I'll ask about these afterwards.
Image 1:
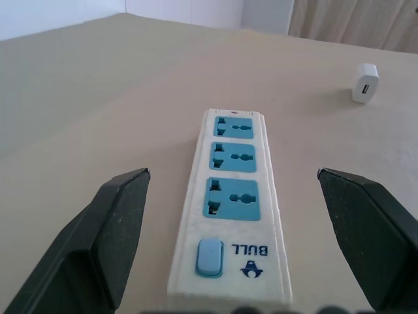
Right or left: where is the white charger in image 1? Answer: right
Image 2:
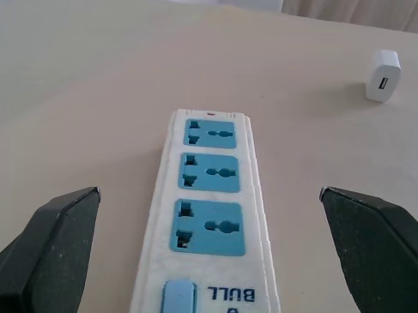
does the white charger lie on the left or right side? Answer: right
